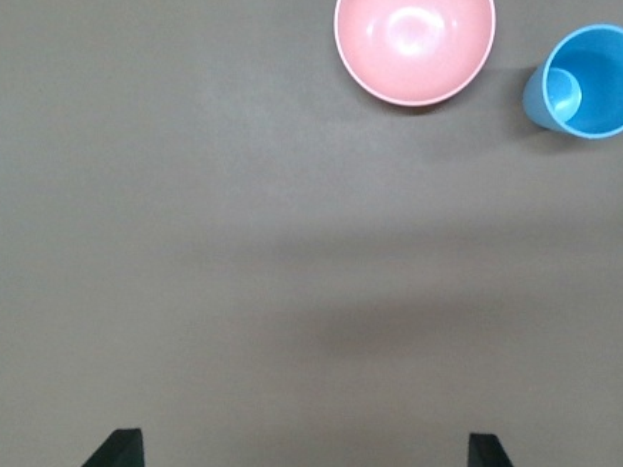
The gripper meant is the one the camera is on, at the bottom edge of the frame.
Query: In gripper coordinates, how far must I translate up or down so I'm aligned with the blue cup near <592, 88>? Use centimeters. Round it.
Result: Up: 16 cm.
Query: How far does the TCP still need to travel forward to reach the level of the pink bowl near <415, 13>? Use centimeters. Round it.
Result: About 36 cm.
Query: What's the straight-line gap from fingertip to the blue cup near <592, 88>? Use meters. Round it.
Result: About 0.45 m.
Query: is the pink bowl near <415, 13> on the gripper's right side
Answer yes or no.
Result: Yes.
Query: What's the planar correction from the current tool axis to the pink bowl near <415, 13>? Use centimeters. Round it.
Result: Right: 8 cm, up: 23 cm.
